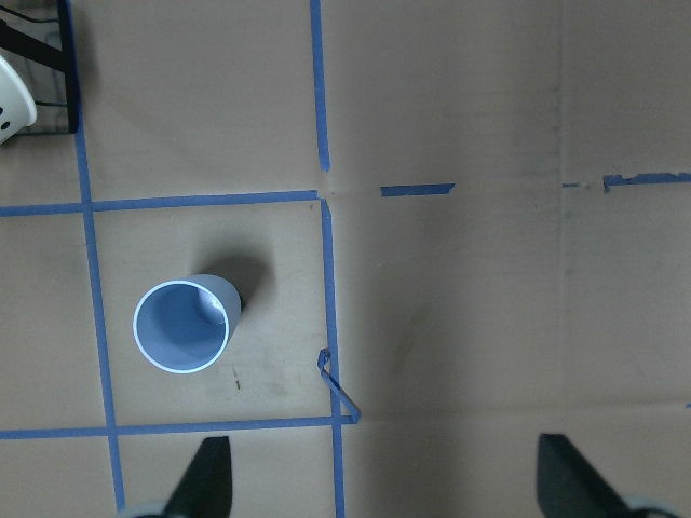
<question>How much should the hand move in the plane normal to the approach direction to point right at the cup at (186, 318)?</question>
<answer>left: 17 cm, then down: 4 cm</answer>
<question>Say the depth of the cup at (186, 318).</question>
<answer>49 cm</answer>
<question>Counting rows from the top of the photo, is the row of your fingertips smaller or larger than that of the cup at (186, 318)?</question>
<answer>larger</answer>
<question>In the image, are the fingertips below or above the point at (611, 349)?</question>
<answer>below</answer>
